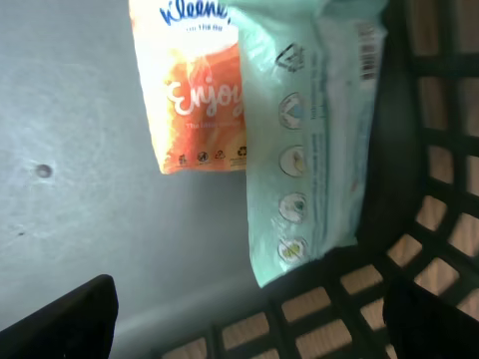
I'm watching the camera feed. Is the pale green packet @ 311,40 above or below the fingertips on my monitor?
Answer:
In the camera image, the pale green packet @ 311,40 is above the fingertips.
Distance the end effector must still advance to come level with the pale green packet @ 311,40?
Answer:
5.6 centimetres along the approach axis.
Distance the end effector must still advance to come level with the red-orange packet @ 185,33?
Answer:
5.9 centimetres along the approach axis.
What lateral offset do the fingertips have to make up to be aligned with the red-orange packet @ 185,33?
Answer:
It comes to 2.3 centimetres left.
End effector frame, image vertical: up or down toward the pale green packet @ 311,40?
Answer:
Go up to aim at the pale green packet @ 311,40.
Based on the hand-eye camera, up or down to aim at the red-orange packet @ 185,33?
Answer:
Shift up.
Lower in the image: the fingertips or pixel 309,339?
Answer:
Pixel 309,339 is lower in the image.
